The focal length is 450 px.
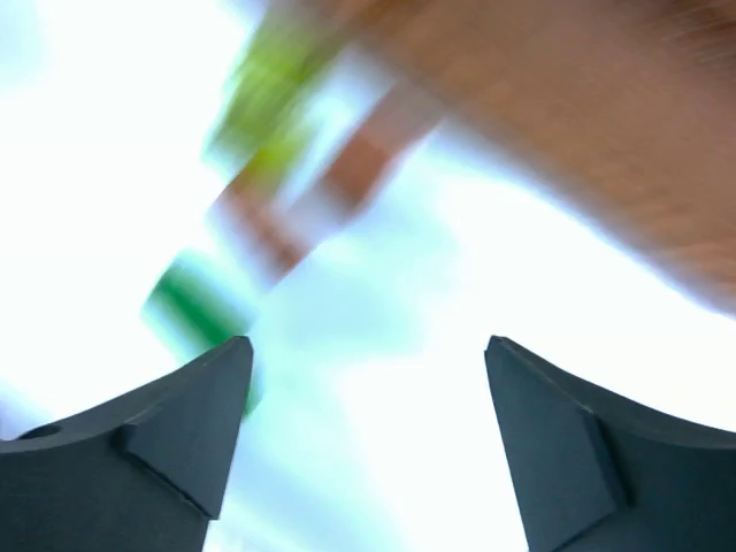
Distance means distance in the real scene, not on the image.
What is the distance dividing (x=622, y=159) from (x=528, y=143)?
48 mm

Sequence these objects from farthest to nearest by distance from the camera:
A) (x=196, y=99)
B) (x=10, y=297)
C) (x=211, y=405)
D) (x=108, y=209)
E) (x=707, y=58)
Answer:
(x=10, y=297), (x=108, y=209), (x=196, y=99), (x=707, y=58), (x=211, y=405)

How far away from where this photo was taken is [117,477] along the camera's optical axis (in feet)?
0.235

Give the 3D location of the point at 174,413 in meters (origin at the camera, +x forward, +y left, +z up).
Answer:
(0.092, 0.041, -0.027)

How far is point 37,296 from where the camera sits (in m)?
0.315

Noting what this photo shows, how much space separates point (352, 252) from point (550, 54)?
0.150m

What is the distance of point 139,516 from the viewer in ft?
0.256

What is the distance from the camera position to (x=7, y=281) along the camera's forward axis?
1.044 feet

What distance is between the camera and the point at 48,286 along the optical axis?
1.025 feet

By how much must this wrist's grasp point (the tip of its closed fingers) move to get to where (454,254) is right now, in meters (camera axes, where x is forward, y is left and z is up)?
(0.109, -0.047, 0.037)

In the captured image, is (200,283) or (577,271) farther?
(200,283)

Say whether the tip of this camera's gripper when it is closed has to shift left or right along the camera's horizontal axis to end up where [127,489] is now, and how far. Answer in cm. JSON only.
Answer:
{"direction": "left", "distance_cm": 3.9}

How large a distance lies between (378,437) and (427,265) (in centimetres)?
11.2

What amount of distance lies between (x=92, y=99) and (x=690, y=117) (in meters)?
0.348

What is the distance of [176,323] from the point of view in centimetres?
29.7

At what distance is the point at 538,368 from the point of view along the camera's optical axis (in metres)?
0.111

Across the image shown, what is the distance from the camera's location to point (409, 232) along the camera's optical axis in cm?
26.2

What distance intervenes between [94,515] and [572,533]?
0.085m

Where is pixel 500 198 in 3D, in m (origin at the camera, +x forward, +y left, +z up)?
(0.250, -0.069, 0.046)

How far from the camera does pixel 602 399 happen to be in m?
0.091

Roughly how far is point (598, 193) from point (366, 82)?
14.1cm

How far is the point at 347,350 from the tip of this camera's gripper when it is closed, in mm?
131

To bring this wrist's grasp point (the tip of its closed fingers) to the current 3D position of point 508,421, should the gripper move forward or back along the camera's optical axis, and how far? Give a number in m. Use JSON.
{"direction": "back", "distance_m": 0.021}

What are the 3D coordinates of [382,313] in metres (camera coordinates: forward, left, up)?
(0.271, -0.004, -0.019)

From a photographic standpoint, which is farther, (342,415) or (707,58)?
(342,415)

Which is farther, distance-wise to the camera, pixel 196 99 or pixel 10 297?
pixel 10 297

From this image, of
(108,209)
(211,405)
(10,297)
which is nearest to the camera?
(211,405)
